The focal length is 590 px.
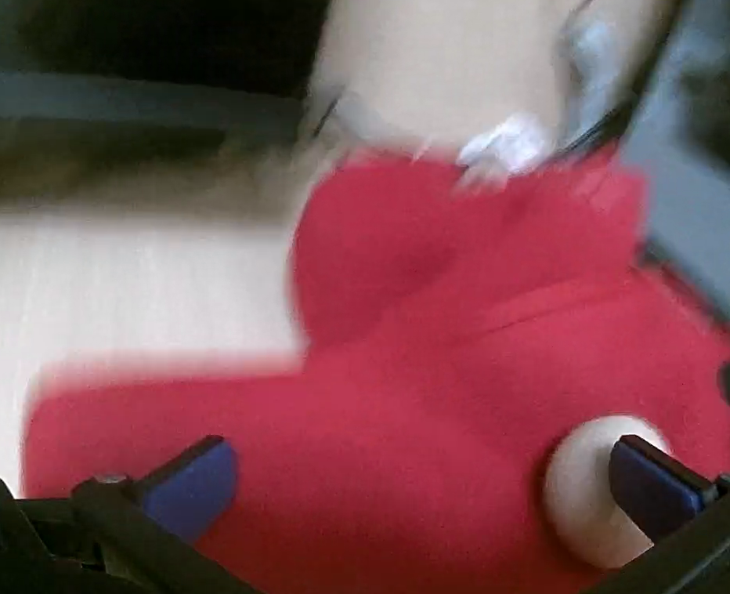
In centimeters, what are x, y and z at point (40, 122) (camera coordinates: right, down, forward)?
(-15.5, -8.2, 23.4)

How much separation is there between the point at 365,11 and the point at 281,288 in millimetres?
274

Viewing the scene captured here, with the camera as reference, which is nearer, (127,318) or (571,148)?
(127,318)

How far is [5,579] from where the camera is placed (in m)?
0.059

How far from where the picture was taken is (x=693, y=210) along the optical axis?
1.564 feet

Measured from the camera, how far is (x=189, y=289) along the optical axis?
1.032 feet

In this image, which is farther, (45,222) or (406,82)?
(406,82)

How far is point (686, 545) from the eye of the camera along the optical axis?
0.068 m

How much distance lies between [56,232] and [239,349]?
0.145 metres

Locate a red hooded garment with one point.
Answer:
(460, 347)

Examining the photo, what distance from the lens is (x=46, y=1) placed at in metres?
0.202

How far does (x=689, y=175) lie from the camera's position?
481mm

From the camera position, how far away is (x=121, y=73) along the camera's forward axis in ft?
0.781

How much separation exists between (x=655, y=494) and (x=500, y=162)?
0.491 metres

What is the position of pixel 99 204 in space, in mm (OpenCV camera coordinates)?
(-177, -61, 352)

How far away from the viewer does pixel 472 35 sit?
0.503m

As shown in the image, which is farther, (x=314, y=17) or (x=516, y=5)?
(x=516, y=5)

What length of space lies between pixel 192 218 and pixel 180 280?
0.070m
